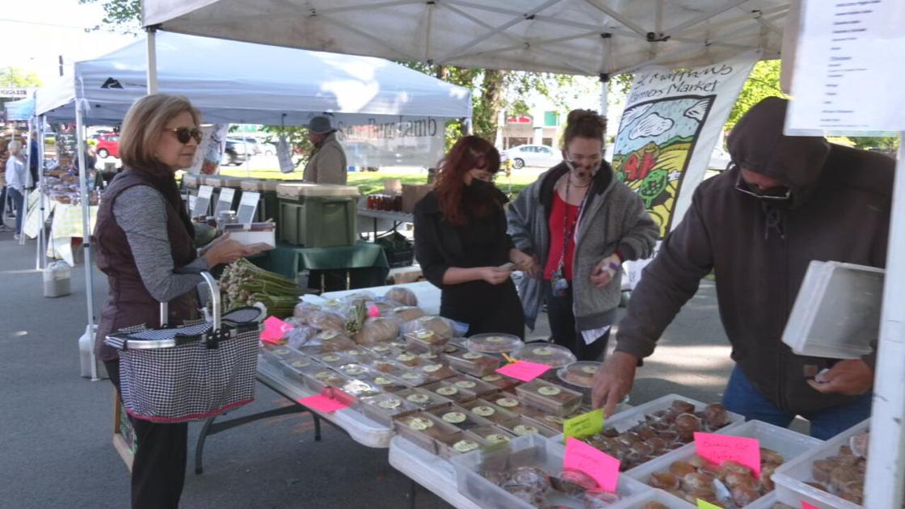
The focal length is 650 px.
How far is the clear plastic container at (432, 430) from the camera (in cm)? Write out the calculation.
Endpoints: (399, 417), (453, 444)
Physical size ~ 15.5 cm
Apparent size = sqrt((453 - 399)**2 + (444 - 417)**2) = 60 px
Depth = focal length * physical size / apparent size = 650 * 15.5 / 60 = 167.9 cm
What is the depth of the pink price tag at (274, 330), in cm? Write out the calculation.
Endpoints: (262, 329), (293, 329)
Physical size ~ 12.5 cm
Apparent size = 293 - 262 = 31 px
Depth = focal length * physical size / apparent size = 650 * 12.5 / 31 = 262.1 cm
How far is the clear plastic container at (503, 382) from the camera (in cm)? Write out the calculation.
Endpoints: (481, 376), (514, 388)
Physical size ~ 11.0 cm
Apparent size = sqrt((514 - 481)**2 + (388 - 376)**2) = 35 px
Depth = focal length * physical size / apparent size = 650 * 11.0 / 35 = 204.3 cm
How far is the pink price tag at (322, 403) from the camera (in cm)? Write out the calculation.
Endpoints: (297, 400), (348, 406)
Physical size ~ 15.2 cm
Apparent size = sqrt((348 - 297)**2 + (406 - 400)**2) = 51 px
Depth = focal length * physical size / apparent size = 650 * 15.2 / 51 = 193.7 cm
